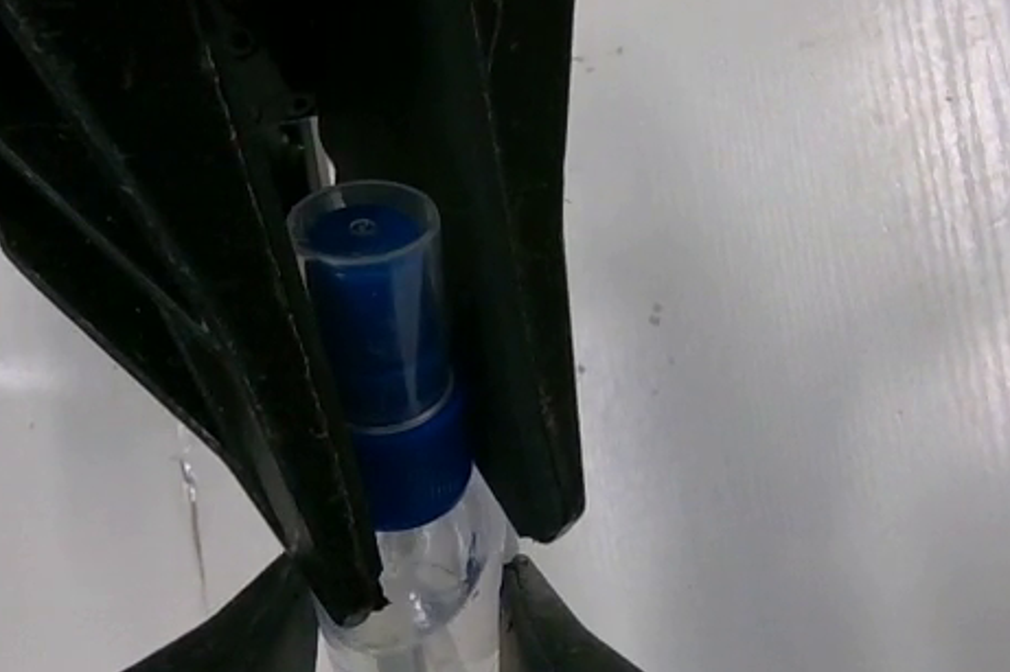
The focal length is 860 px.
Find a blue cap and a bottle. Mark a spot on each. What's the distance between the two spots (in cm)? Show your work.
Blue cap: at (366, 235), depth ≈ 9.6 cm
Bottle: at (415, 668), depth ≈ 14.1 cm
Offset in the image plane ≈ 5.9 cm
Depth offset = 14.1 - 9.6 = 4.5 cm
Straight-line distance = √(offset in the image plane² + depth offset²) = √(5.9² + 4.5²) = 7.4 cm
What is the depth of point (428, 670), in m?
0.142
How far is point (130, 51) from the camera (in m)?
0.076
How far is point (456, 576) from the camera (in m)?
0.130
